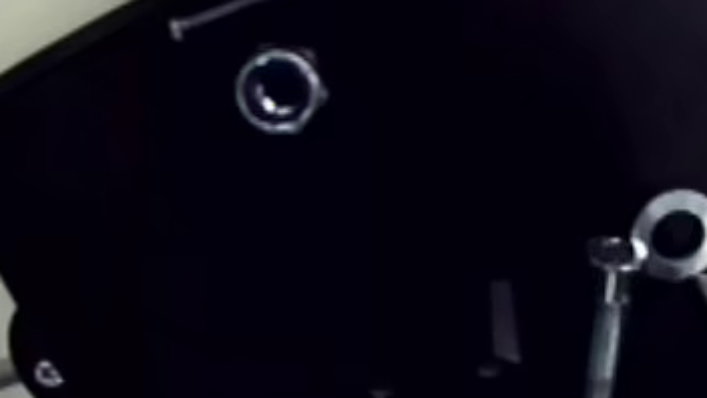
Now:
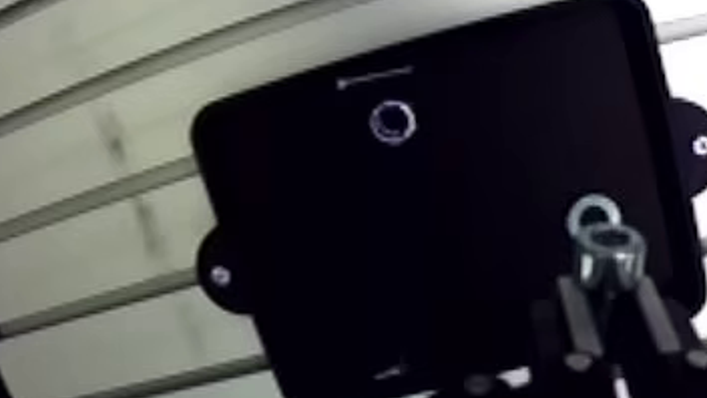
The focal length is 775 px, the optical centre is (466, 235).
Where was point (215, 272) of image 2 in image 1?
[41, 368]
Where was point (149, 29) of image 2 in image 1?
out of view
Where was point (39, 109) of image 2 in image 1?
out of view
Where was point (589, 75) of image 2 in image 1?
out of view
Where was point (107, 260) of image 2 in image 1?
out of view
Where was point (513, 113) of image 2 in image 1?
[516, 50]
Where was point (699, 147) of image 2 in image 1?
out of view
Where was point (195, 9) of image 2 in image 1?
out of view
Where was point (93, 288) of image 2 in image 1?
out of view
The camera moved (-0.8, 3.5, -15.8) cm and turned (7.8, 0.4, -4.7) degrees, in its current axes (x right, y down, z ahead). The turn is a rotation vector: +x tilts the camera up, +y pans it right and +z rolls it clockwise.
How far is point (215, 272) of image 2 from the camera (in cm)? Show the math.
Match in image 1: (41, 368)
Lens distortion: too large to triangulate
Estimated depth ≈ 33.5 cm
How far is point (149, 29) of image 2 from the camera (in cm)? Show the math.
Match in image 1: out of view, so can't triangulate
Estimated depth ≈ 31.6 cm
